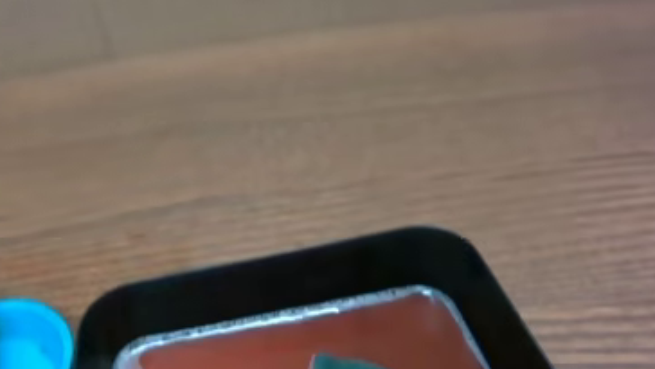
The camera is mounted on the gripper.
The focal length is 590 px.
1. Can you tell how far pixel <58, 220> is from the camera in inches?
Close to 15.0 in.
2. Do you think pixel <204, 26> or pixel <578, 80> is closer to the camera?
Pixel <578, 80> is closest.
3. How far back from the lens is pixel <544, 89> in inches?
It's roughly 18.9 in from the lens.
